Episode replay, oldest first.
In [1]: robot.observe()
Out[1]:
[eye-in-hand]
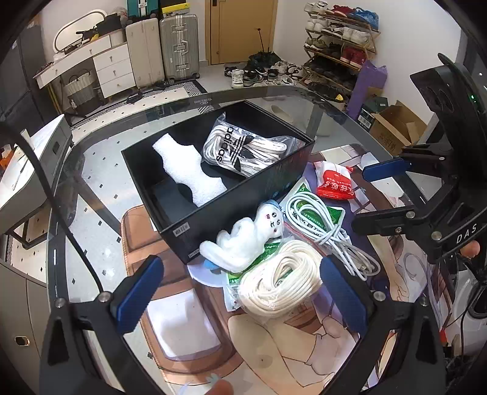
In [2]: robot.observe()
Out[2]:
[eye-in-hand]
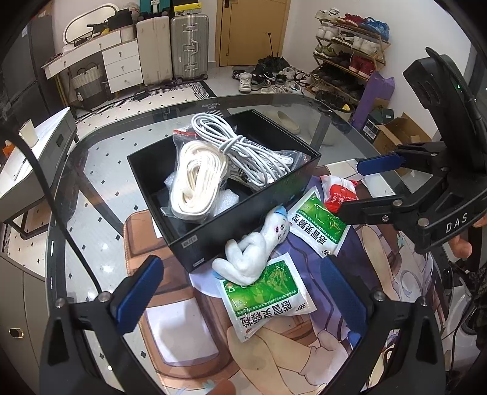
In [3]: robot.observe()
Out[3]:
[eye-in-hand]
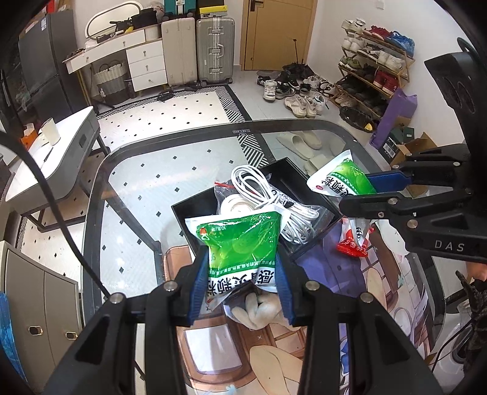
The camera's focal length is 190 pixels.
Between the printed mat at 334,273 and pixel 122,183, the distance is 17 inches.
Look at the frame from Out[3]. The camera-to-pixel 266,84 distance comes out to 55 inches.
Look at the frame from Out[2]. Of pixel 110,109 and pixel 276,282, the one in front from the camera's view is pixel 276,282.
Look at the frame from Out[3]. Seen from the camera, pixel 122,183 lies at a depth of 13 inches.
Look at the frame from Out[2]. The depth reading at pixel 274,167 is 8 inches.
